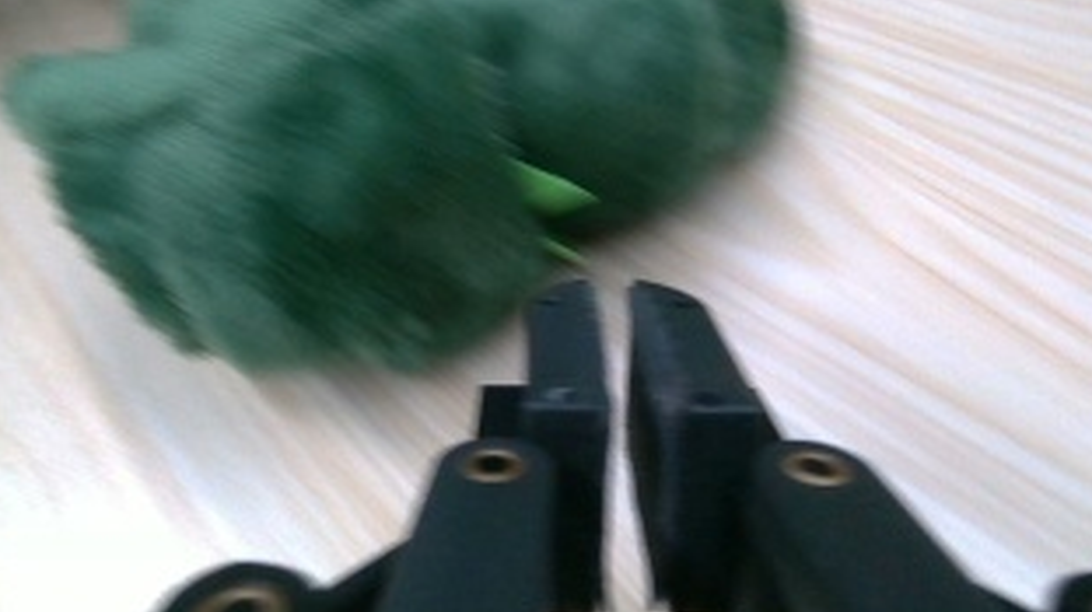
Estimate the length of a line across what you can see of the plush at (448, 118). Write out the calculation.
Real span ≈ 16.2 cm
Edges: (12, 118), (768, 118)
Span in pixels = 768 − 12 = 756 px
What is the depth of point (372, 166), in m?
0.13
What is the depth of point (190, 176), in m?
0.12
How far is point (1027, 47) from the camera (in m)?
0.20
